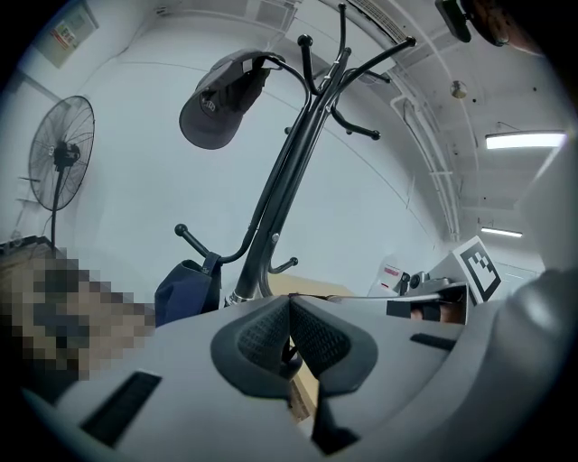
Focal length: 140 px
Who is nearer to the camera, the point at x=239, y=131 or the blue bag at x=185, y=291? -> blue bag at x=185, y=291
How far off is the point at x=398, y=209 from whoever took this picture (centimetres)? -> 173.4
How far into the scene is the point at x=222, y=194, counting from the camera (centimetres)? -> 92.3
distance camera the point at x=335, y=249
Report lengths in centimetres. -> 135.1
Which lies at a shorter distance from the camera: the point at x=196, y=309 or the point at x=377, y=180? -> point at x=196, y=309
depth of the point at x=405, y=188
Report lengths in centimetres. -> 178.0
Distance from the point at x=196, y=309 to the blue bag at x=185, y=291 (centimetres)? -> 3.3
